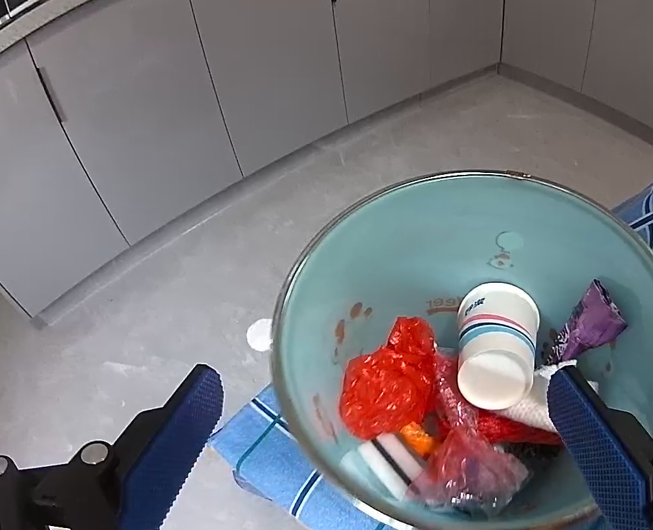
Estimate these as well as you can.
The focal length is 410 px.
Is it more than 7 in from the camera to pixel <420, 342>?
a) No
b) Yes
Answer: b)
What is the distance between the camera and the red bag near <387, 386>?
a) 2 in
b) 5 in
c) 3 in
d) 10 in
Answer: d)
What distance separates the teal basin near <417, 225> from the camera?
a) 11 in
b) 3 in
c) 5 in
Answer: a)
